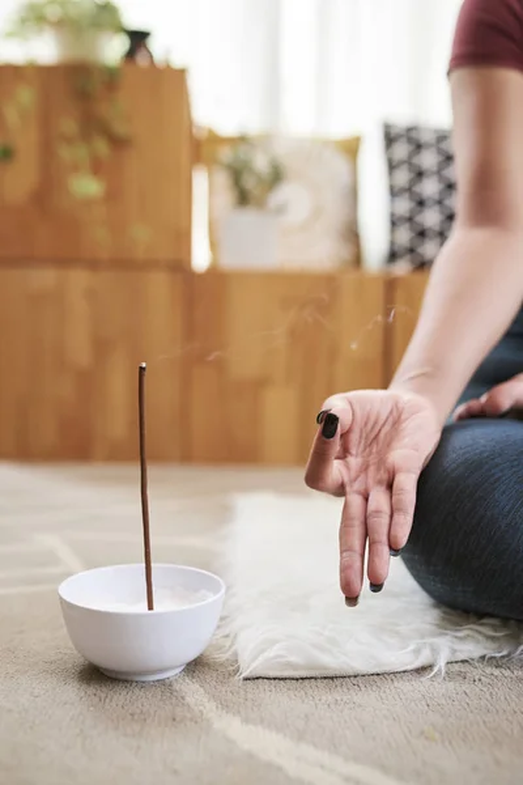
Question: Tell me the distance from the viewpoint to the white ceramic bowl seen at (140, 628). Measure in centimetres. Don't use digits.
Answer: Ninety-nine centimetres.

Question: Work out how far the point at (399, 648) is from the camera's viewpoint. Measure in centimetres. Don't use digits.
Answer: One hundred seven centimetres.

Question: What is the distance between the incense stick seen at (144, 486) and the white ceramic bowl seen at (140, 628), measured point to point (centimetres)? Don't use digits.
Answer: Ten centimetres.

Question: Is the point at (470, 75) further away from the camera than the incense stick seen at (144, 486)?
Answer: Yes.

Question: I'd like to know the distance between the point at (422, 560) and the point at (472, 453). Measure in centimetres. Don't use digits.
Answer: Ten centimetres.

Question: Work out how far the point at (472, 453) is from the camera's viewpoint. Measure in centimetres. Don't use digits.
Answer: One hundred ten centimetres.

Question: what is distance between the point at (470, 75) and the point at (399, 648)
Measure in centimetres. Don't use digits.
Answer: Fifty-three centimetres.

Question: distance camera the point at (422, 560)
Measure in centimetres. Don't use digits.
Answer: One hundred twelve centimetres.

